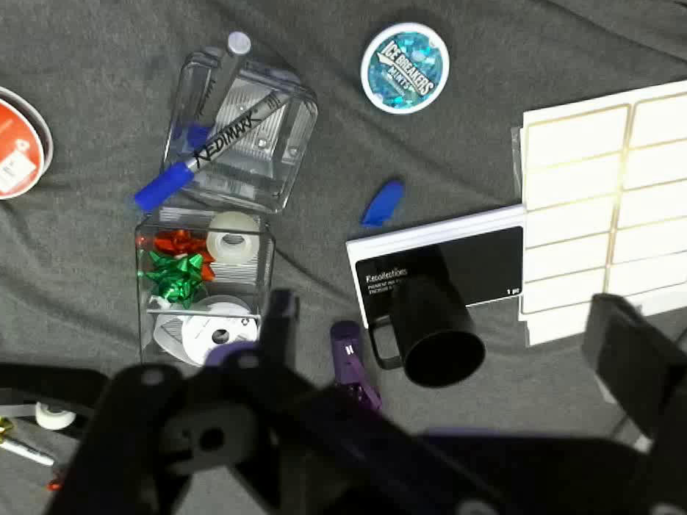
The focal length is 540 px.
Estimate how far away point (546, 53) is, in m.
0.491
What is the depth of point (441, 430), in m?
0.797
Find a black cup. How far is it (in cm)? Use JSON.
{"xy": [439, 358], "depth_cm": 57.0}
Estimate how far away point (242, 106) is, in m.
0.420
